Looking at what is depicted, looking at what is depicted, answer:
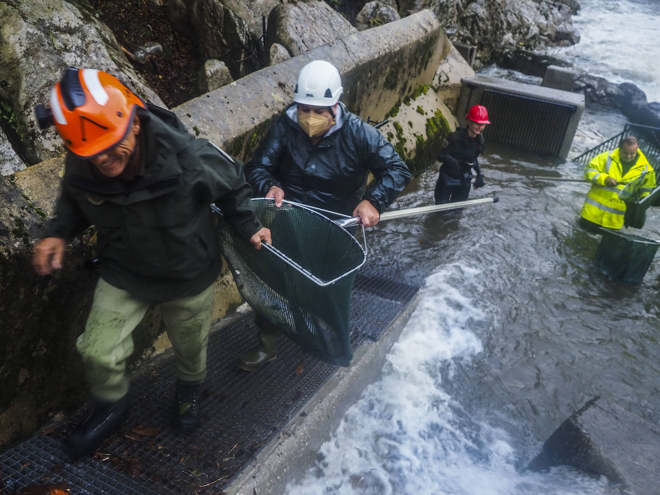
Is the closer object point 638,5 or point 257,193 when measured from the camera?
point 257,193

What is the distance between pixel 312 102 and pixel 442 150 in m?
3.52

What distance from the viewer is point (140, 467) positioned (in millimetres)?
2626

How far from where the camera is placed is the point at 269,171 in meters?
3.59

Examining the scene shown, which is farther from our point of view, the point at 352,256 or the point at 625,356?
the point at 625,356

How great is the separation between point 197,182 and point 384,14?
339 inches

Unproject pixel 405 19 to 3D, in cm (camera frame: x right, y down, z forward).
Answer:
(102, -311, 732)

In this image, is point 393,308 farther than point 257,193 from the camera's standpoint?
Yes

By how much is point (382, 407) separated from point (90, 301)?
2.17m

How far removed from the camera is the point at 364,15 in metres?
9.99

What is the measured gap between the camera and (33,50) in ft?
13.4

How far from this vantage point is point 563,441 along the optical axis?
3.61 m

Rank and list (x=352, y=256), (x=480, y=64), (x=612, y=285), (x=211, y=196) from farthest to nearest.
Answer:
(x=480, y=64) > (x=612, y=285) > (x=352, y=256) > (x=211, y=196)

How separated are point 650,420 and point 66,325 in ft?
13.9

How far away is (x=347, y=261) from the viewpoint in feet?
9.85

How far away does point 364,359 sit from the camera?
151 inches

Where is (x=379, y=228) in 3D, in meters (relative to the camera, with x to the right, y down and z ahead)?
(0.60, -0.23, 6.49)

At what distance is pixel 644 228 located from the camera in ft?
24.0

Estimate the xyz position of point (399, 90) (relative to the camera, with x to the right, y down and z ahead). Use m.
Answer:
(0.93, -2.11, 7.20)

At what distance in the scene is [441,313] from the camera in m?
5.05

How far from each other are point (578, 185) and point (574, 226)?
162 cm

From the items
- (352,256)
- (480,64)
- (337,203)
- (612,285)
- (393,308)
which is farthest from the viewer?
(480,64)

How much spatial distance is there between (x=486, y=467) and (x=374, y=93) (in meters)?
4.27
